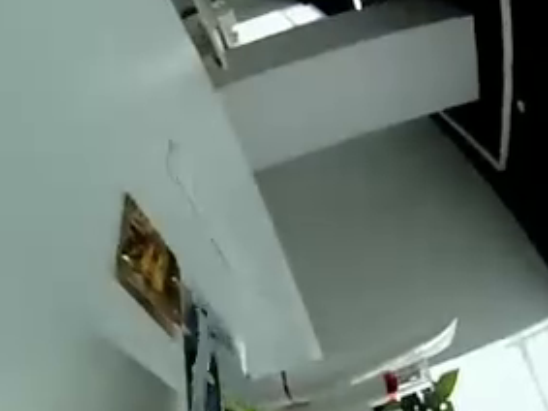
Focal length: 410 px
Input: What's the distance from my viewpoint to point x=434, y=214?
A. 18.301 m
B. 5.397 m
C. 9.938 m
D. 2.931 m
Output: D
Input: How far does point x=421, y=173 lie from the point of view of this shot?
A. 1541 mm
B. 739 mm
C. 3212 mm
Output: C
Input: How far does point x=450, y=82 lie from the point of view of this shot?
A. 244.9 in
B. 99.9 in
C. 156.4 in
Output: B
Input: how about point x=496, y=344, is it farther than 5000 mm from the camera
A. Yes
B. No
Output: B
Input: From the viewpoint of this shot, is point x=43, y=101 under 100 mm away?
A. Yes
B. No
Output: B
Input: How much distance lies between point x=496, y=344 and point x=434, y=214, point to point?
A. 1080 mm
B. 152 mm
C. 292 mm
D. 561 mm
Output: A
